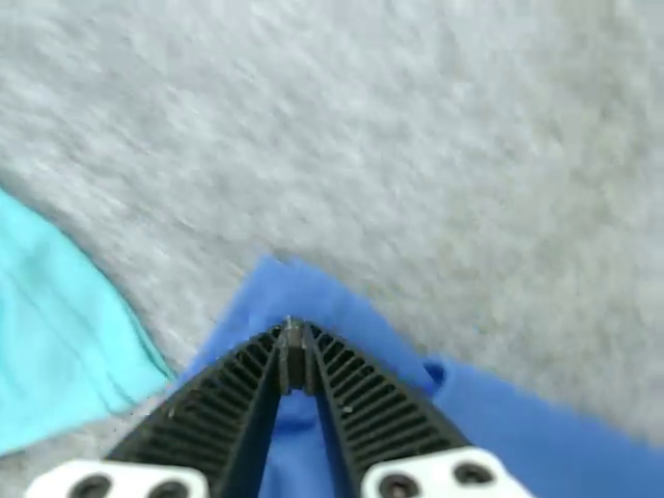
The distance from the camera to the teal shirt located at (52, 342) comes out to 134 mm.
In camera coordinates, the point at (24, 435) has a depth of 136 mm.
The estimated depth of the point at (274, 339) from the camera is 119 mm.
In the real scene, the point at (116, 187) and the teal shirt located at (52, 342) are separated by 48 mm, point to point.
The camera is separated from the point at (29, 472) by 147 mm.
Seen from the camera, the point at (339, 122) lies at a depth of 133 mm.
